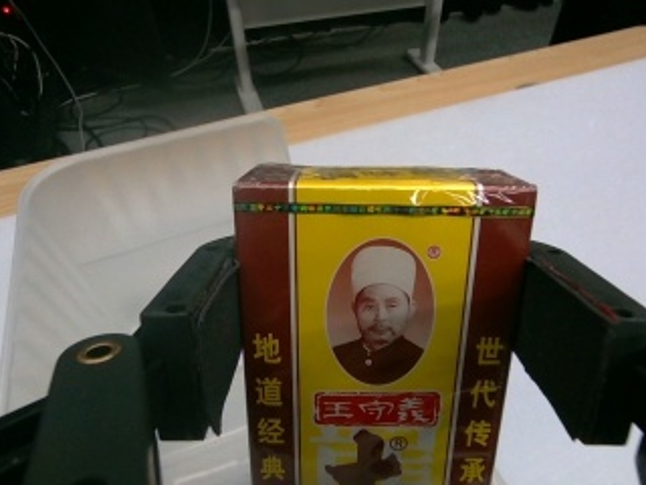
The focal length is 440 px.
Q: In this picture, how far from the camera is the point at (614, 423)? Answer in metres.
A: 0.068 m
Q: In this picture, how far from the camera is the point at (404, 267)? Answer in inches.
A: 3.4 in
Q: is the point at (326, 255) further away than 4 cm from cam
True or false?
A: True
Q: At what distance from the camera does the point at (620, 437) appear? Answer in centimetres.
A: 6.8 cm
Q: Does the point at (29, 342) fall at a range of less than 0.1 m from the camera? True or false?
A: False
